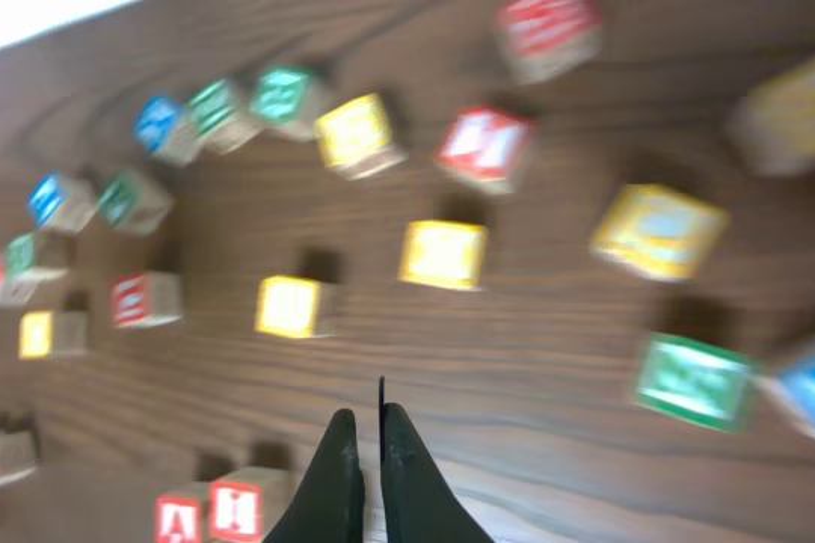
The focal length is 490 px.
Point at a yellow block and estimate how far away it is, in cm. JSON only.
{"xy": [289, 293], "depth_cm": 26.4}
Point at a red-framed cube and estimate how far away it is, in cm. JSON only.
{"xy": [147, 293], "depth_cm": 30.8}
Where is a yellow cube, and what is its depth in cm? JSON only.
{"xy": [442, 255], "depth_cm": 23.2}
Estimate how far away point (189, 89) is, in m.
0.351
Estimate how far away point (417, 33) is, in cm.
28.3
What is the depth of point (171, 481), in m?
0.322
